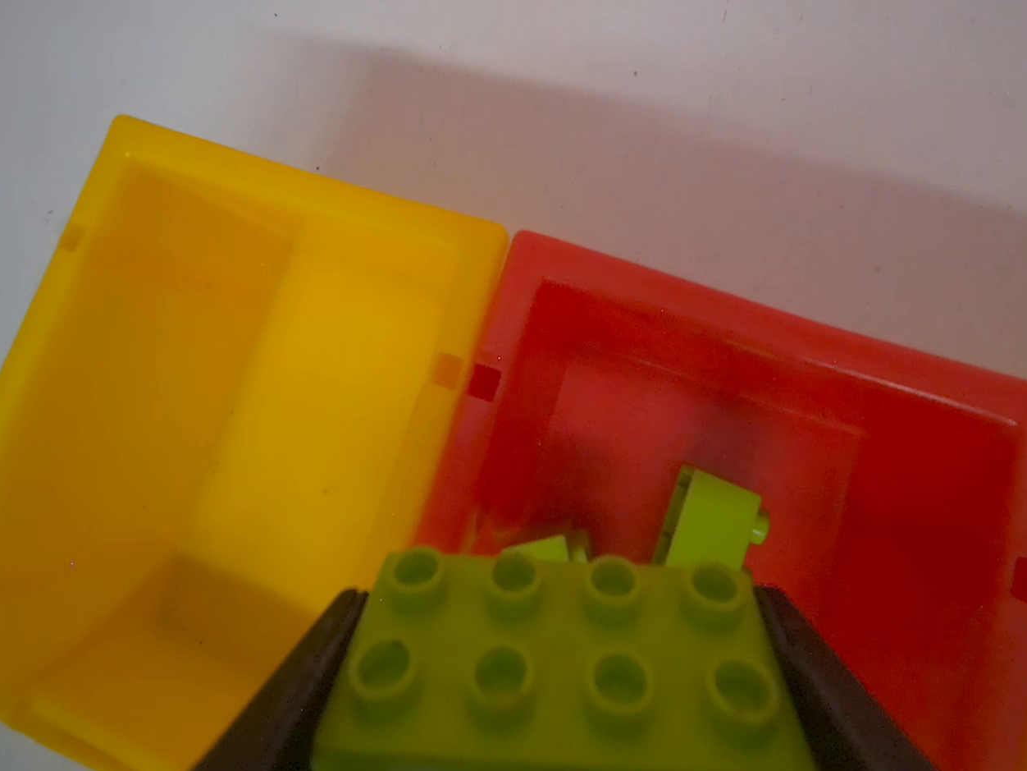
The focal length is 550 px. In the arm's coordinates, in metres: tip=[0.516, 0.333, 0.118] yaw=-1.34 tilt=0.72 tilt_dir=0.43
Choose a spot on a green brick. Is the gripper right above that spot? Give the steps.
Green brick: pixel (560, 704)
Where the gripper would land: (540, 621)
Gap right in the picture ~ 0.008 m
Gap up in the picture ~ -0.001 m
Picture right, in the arm's axes = (cos(yaw), sin(yaw)) = (cos(-1.34), sin(-1.34)) = (0.229, -0.973)
Picture up, in the arm's axes = (-sin(yaw), cos(yaw)) = (0.973, 0.229)
Move = gap right * picture right + gap up * picture up = 0.008 * (0.229, -0.973) + (-0.001) * (0.973, 0.229) = (0.001, -0.008) m
Target = tip + move = (0.516, 0.333) + (0.001, -0.008) = (0.517, 0.325) m
Length of the move = sqrt(0.001**2 + (-0.008)**2) = 0.008 m
Lined up (within 0.02 m)? 0.008 < 0.02, so yes
